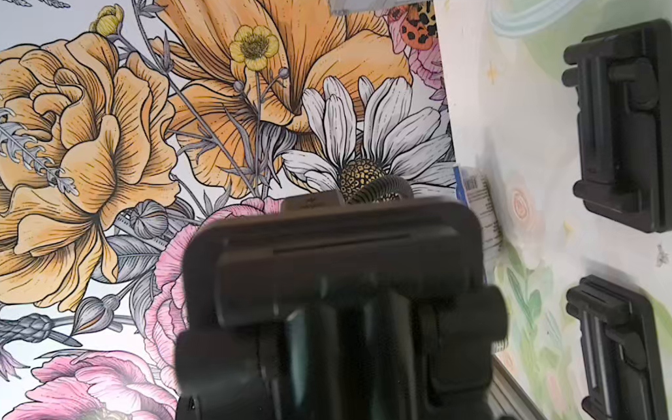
which nearer the spot at (405,318) vs the spot at (107,131):
spot at (405,318)
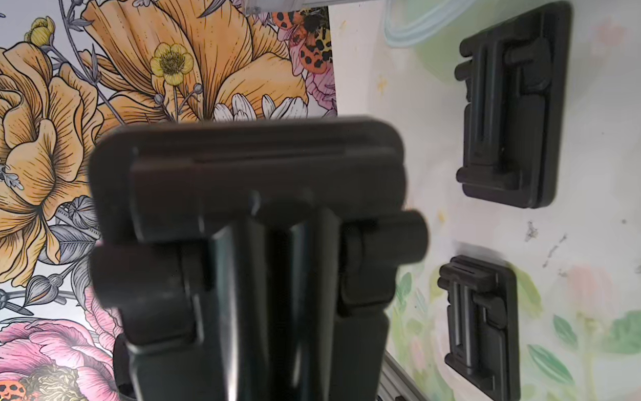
which nearer the spot at (16,253) vs the spot at (499,37):
spot at (499,37)
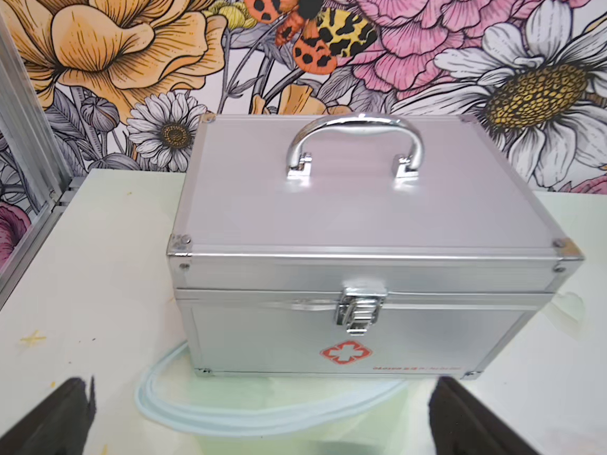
which nearer the spot at (395,239) vs the spot at (261,139):
spot at (395,239)
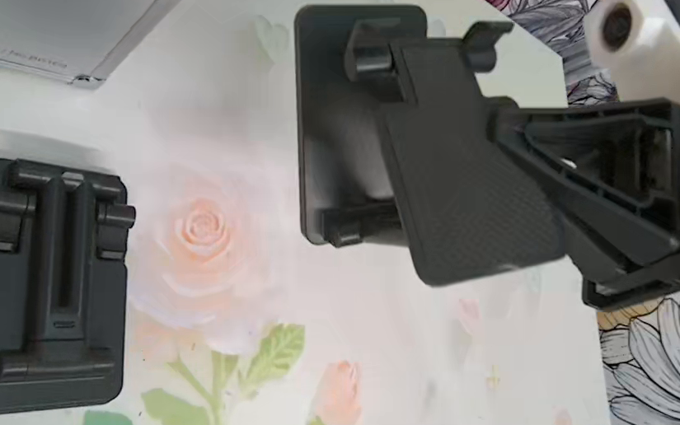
which nearer the spot at (311,319) vs the spot at (647,111):
spot at (647,111)
